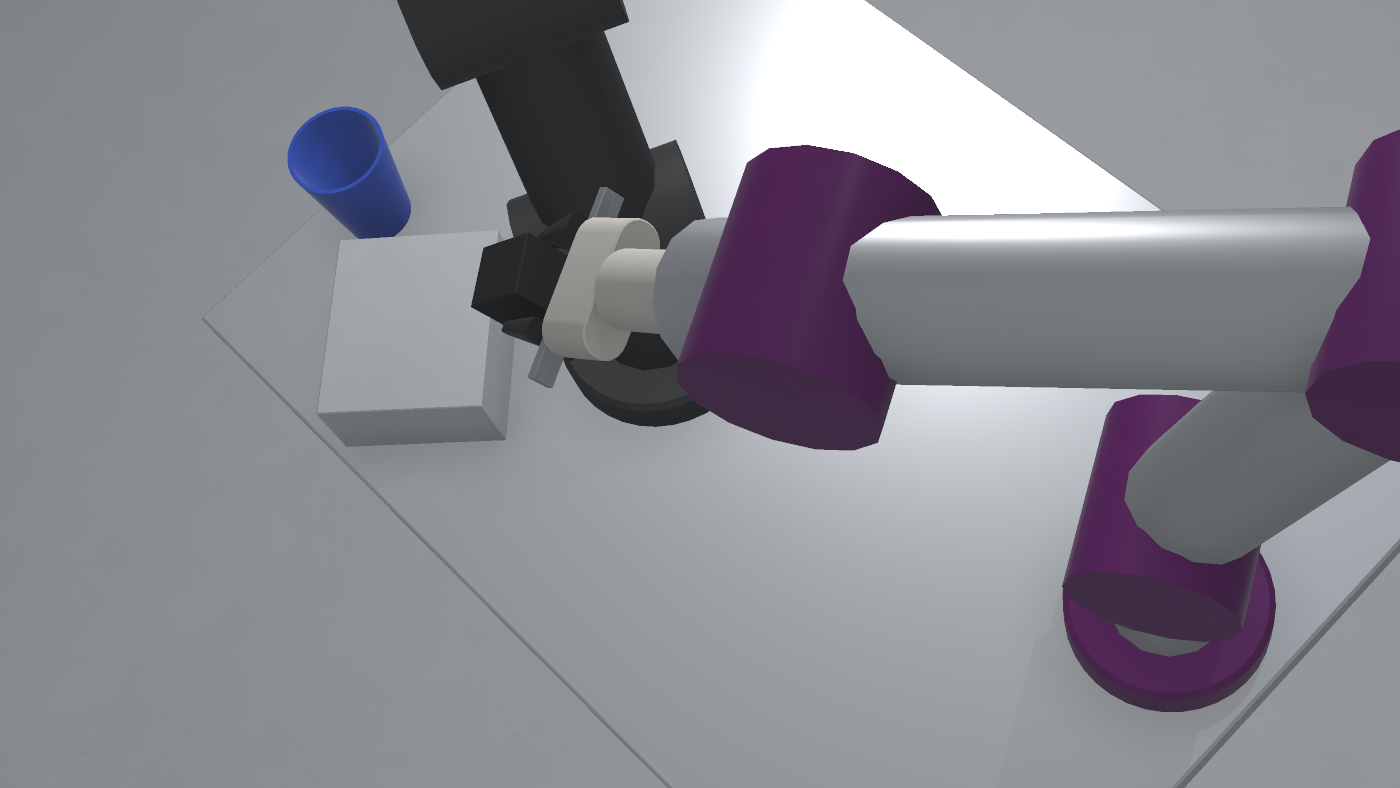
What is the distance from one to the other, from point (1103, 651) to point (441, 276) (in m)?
0.53

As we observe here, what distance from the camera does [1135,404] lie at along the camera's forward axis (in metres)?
1.10

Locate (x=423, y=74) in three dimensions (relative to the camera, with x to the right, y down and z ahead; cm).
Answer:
(-33.3, -38.5, 235.3)

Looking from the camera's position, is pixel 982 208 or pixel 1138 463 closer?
pixel 1138 463

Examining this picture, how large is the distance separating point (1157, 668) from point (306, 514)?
1169 mm

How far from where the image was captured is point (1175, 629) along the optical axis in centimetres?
110.8

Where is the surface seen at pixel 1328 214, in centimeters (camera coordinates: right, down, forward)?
(25.5, -7.3, 79.4)

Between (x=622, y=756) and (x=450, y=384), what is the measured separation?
700 mm

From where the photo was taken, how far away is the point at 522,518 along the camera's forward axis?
137.9 cm

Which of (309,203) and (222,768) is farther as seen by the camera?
(309,203)

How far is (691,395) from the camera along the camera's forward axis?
922mm

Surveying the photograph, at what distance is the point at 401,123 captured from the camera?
7.641ft

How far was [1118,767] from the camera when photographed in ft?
4.02

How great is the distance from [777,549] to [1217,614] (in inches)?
13.91

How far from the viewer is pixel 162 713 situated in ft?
6.79

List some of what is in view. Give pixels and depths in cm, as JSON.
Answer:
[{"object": "box", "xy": [413, 344], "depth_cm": 138.4}, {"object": "cube", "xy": [517, 278], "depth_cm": 105.6}]

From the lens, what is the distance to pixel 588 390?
137.4 cm

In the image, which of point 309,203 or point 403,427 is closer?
point 403,427
